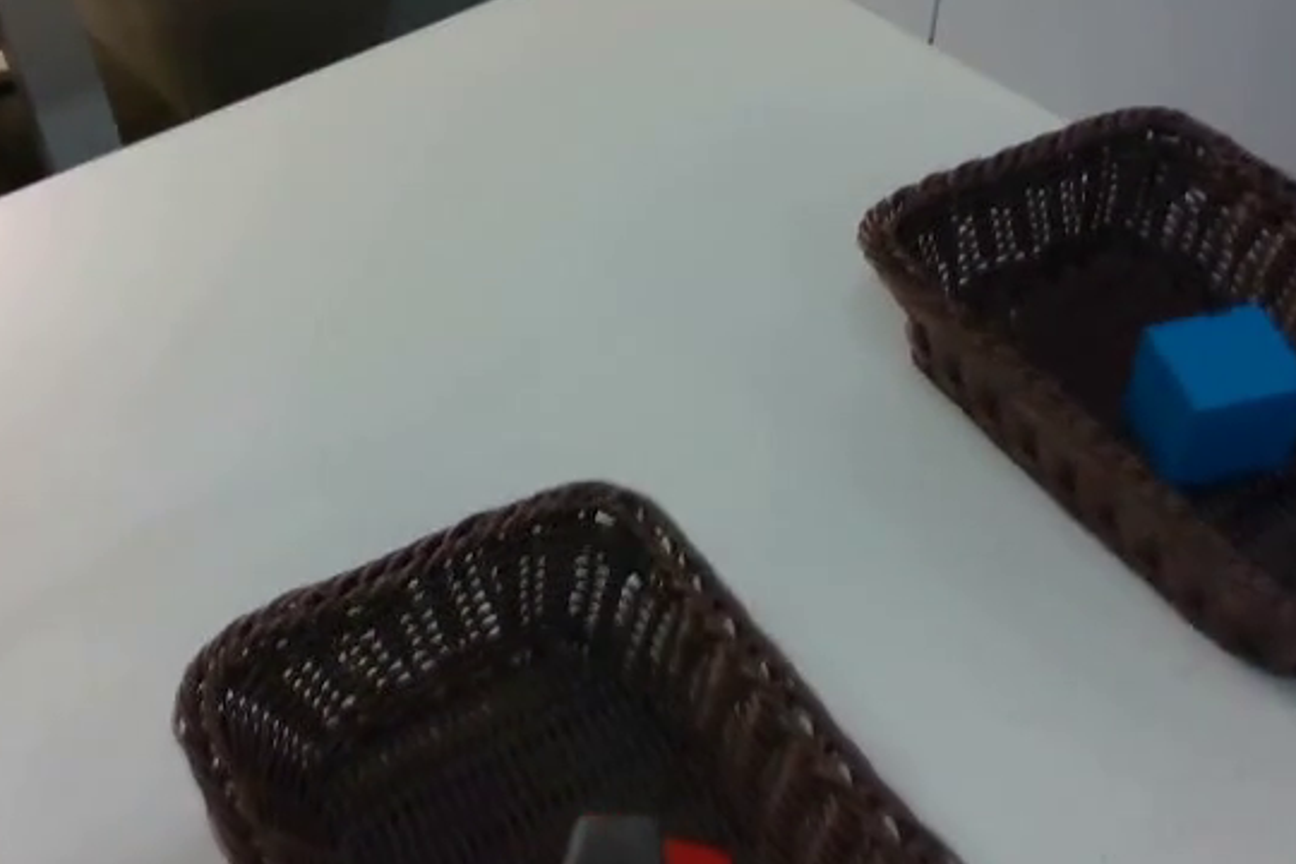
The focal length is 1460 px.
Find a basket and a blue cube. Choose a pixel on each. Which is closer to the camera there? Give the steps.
Basket: at (1028, 265), depth: about 70.7 cm
Blue cube: at (1220, 392), depth: about 57.9 cm
Depths: 57.9 < 70.7
Closer to the camera: blue cube
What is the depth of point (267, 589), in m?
0.614
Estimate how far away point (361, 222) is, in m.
0.780
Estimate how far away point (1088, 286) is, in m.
0.707
